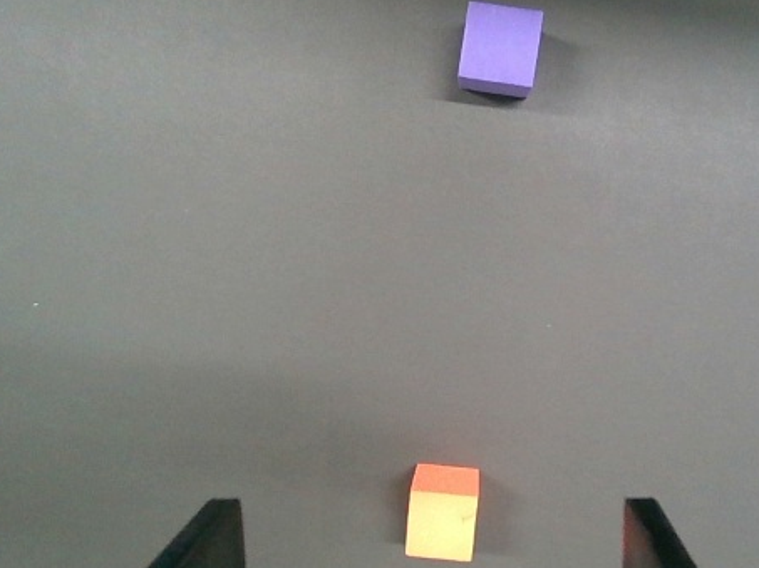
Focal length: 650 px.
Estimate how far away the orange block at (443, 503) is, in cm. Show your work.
True size ~ 8.4 cm
Edges: (438, 559), (447, 465)
Size in the image = sqrt((447 - 438)**2 + (559 - 465)**2) = 94 px
Distance from the camera = focal length * true size / size in the image = 650 * 8.4 / 94 = 58.1 cm
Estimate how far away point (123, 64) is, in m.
0.588
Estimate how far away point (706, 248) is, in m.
0.599
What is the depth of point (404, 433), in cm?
63.0
